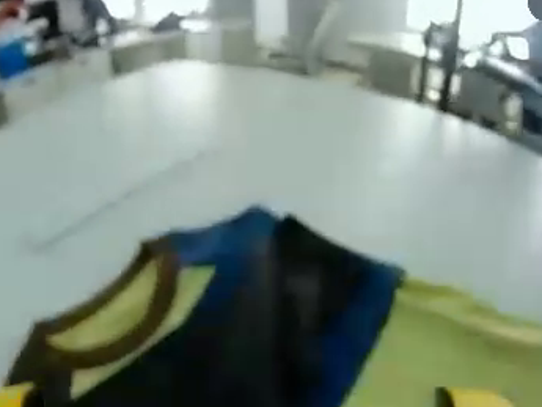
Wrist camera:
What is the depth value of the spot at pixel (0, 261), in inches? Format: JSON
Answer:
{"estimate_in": 10.2}
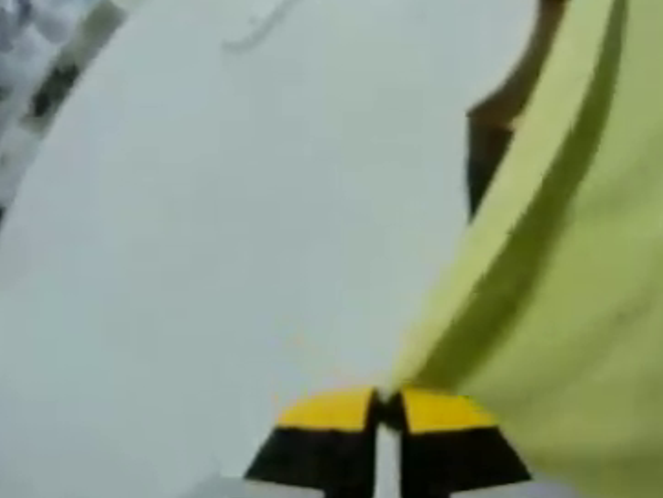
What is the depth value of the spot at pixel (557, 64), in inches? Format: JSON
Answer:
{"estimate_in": 5.9}
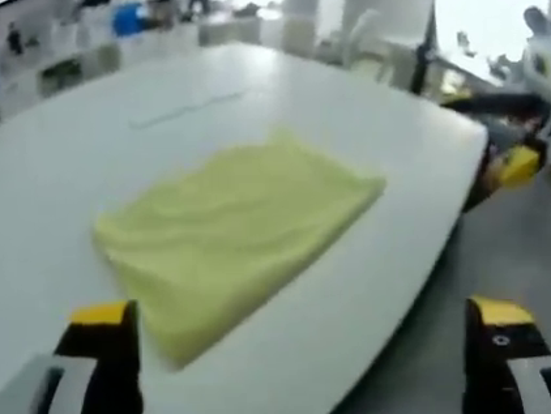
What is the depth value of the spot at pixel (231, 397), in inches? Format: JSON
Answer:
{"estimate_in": 7.6}
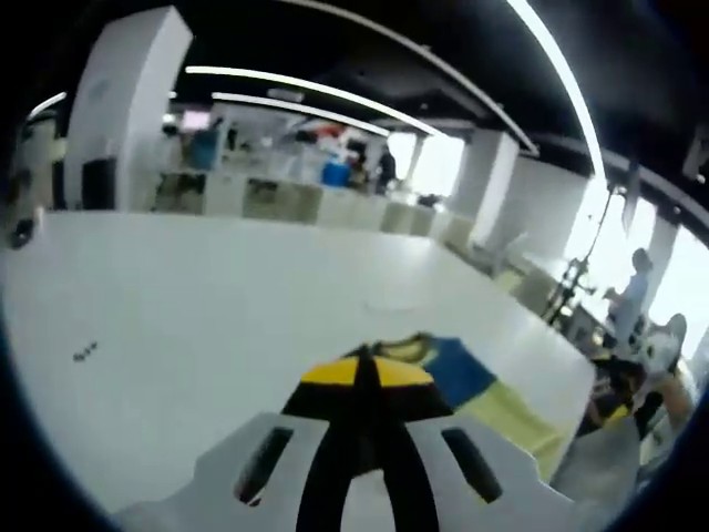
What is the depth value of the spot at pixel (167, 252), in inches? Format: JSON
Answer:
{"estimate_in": 19.7}
